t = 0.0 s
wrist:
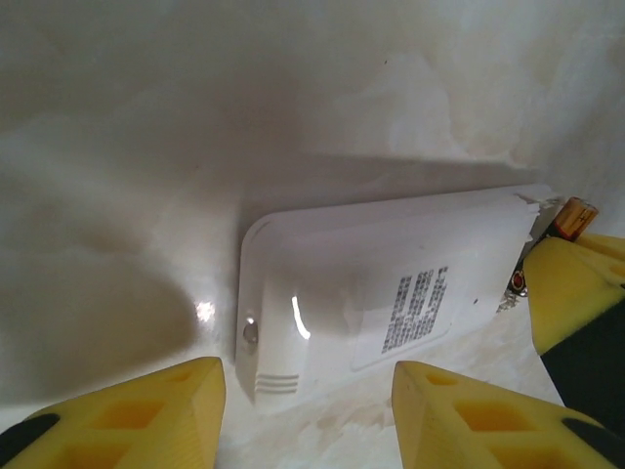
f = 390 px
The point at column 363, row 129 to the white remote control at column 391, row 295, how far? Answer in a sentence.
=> The real-world distance between the point at column 363, row 129 and the white remote control at column 391, row 295 is approximately 4.3cm.
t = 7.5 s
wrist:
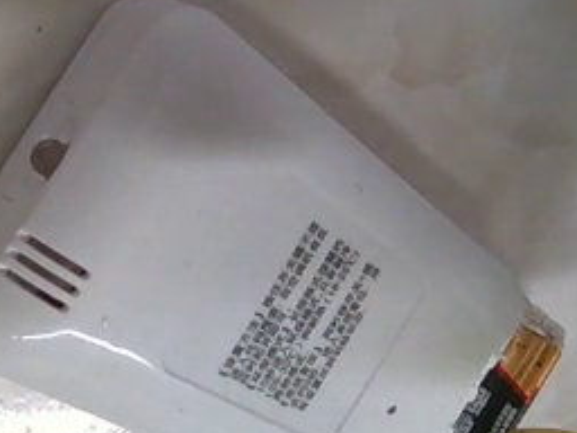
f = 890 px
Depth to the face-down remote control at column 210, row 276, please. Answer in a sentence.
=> From the lens, the face-down remote control at column 210, row 276 is about 12.0cm away.
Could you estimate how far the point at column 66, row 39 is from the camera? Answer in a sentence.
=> The distance from the camera to the point at column 66, row 39 is 11.4cm.
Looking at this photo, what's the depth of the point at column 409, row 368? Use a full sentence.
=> The camera's distance to the point at column 409, row 368 comes out to 15.4cm.
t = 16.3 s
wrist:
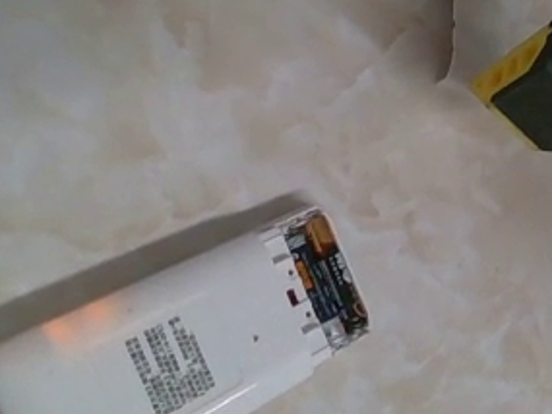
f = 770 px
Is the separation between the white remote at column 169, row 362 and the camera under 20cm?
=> no
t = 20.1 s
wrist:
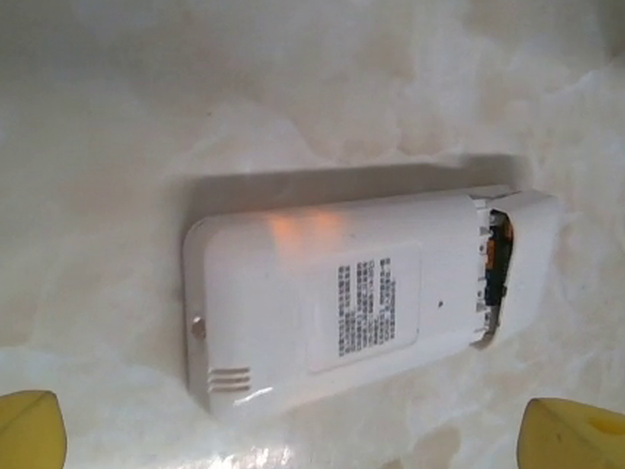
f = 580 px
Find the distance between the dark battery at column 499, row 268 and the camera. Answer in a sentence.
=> The depth of the dark battery at column 499, row 268 is 19.6cm.
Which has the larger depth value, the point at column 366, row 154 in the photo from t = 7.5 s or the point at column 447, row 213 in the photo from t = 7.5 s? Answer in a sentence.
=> Of the point at column 366, row 154 in the photo from t = 7.5 s and the point at column 447, row 213 in the photo from t = 7.5 s, the one farther from the camera is the point at column 447, row 213 in the photo from t = 7.5 s.
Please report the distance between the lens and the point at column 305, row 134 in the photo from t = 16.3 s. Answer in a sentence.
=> From the lens, the point at column 305, row 134 in the photo from t = 16.3 s is about 30.0cm away.
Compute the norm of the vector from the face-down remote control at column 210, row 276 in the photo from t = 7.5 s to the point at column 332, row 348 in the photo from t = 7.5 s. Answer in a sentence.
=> Between the face-down remote control at column 210, row 276 in the photo from t = 7.5 s and the point at column 332, row 348 in the photo from t = 7.5 s, the distance is 2.8cm.
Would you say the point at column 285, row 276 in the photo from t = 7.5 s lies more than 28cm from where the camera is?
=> no
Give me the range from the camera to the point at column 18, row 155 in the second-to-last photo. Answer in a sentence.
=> The point at column 18, row 155 in the second-to-last photo is at a depth of 24.6cm.
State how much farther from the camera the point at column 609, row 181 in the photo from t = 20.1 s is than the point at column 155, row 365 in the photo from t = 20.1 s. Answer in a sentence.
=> Subtracting the depth of the point at column 155, row 365 in the photo from t = 20.1 s from that of the point at column 609, row 181 in the photo from t = 20.1 s gives 11.1cm.
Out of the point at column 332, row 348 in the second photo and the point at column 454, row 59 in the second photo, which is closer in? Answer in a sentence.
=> Between the point at column 332, row 348 in the second photo and the point at column 454, row 59 in the second photo, the one more in the foreground is the point at column 332, row 348 in the second photo.
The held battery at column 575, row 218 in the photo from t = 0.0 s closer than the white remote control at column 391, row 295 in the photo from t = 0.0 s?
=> no
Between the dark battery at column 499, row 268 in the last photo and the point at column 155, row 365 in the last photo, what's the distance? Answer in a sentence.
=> The estimated distance from the point at column 155, row 365 in the last photo to the dark battery at column 499, row 268 in the last photo is 11.6cm.
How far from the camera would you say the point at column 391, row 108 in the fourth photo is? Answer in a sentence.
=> Seen from the camera, the point at column 391, row 108 in the fourth photo lies at a depth of 18.0cm.
